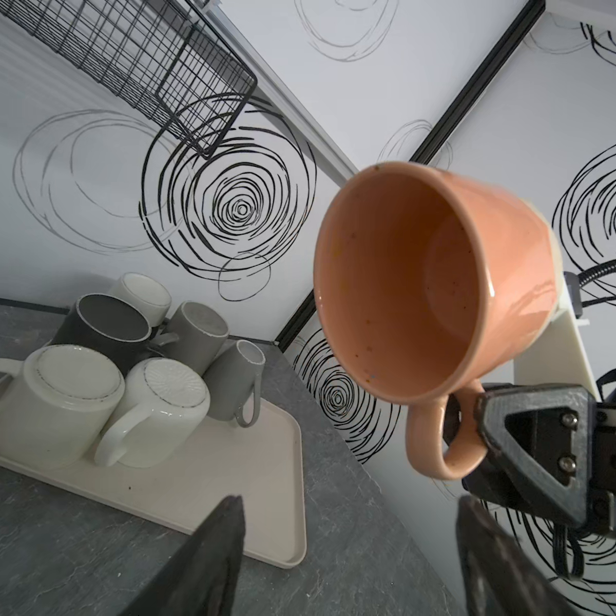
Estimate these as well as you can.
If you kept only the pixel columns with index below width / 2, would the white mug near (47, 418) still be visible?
yes
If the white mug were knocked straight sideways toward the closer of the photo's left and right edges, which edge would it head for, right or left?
left
